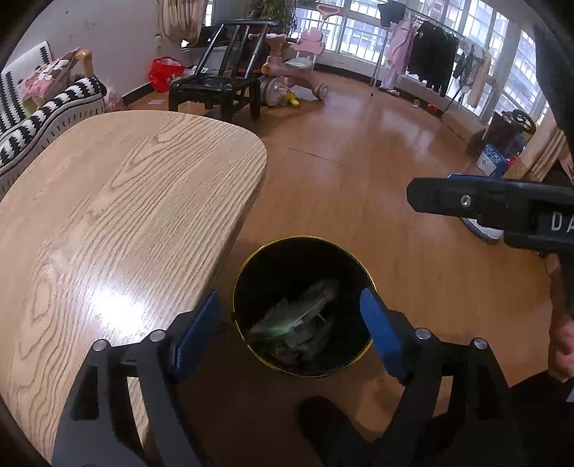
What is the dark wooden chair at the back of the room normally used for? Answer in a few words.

Sitting on

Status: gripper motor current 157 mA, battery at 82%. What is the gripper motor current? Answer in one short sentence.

The gripper motor current is 157 mA.

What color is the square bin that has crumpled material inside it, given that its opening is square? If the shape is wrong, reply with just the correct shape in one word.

Round

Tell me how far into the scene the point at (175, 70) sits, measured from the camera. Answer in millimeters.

about 1376 millimeters

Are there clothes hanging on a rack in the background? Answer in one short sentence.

Yes, clothes are hanging on a rack in the background.

